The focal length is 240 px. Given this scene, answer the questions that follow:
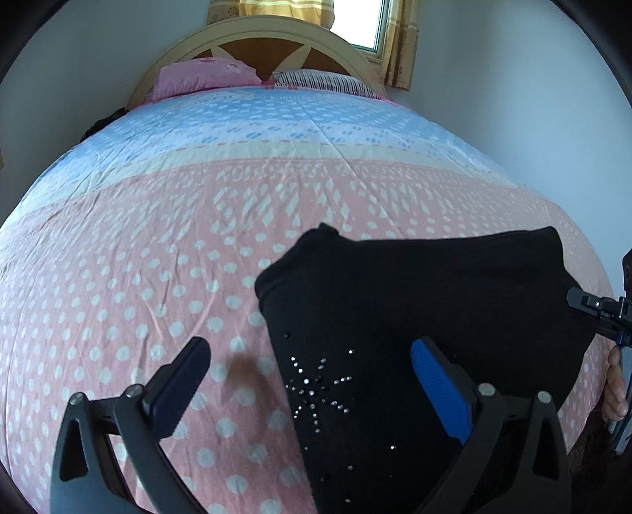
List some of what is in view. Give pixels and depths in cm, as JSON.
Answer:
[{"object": "striped pillow", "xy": [324, 81], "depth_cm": 110.4}, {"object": "pink pillow", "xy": [205, 77], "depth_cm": 85.5}, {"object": "black pants", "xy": [415, 316], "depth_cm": 13.4}, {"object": "pink dotted bedspread", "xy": [158, 257], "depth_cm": 16.4}]

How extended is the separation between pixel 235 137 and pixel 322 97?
0.701m

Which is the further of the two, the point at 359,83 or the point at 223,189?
the point at 359,83

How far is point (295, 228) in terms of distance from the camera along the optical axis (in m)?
0.202

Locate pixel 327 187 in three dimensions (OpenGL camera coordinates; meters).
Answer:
(0.021, 0.092, -0.256)

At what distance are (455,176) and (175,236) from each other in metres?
0.438

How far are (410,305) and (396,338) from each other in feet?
0.085

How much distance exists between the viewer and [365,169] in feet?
1.001

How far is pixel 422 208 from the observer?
0.806ft

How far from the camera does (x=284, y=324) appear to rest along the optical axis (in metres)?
0.130

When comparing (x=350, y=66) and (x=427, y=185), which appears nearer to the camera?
(x=427, y=185)

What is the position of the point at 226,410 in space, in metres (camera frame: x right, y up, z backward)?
(-0.040, -0.068, -0.100)

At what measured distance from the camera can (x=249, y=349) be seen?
0.411ft

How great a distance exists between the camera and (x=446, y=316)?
0.133 meters

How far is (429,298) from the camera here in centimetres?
14.3

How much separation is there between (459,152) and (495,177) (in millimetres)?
134

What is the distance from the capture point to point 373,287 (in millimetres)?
145

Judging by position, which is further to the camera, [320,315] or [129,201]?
[129,201]
